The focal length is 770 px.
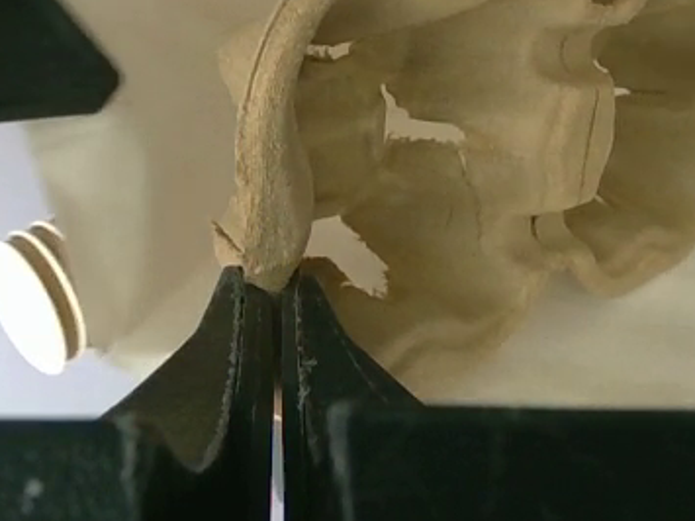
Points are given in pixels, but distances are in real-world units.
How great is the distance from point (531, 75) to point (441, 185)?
1.32 inches

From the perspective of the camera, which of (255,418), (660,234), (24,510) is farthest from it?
(660,234)

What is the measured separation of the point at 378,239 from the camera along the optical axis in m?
0.185

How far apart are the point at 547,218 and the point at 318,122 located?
0.078 m

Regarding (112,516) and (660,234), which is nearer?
(112,516)

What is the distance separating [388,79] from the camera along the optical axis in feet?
0.581

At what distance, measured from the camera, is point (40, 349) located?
18.30 inches

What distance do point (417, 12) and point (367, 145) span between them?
0.116 ft

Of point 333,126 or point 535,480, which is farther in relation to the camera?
point 333,126

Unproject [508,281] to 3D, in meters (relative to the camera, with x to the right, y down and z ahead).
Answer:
(0.039, 0.005, 0.194)

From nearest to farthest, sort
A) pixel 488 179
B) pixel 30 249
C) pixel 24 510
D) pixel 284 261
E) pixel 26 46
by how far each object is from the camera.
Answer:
1. pixel 24 510
2. pixel 284 261
3. pixel 26 46
4. pixel 488 179
5. pixel 30 249

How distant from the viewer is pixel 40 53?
0.161m

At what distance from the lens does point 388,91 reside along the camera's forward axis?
0.180m

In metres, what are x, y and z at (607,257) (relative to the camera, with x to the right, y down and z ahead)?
(0.077, -0.001, 0.236)

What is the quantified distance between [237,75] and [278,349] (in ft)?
0.175

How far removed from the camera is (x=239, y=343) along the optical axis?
100 millimetres

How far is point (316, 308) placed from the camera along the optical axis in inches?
4.55

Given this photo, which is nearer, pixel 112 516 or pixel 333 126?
pixel 112 516

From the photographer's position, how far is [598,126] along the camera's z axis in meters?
0.191

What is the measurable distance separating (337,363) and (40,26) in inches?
4.37

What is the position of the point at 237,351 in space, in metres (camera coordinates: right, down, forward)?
(-0.014, 0.011, 0.097)

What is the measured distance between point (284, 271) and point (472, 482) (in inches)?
3.98

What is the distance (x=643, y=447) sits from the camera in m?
0.035
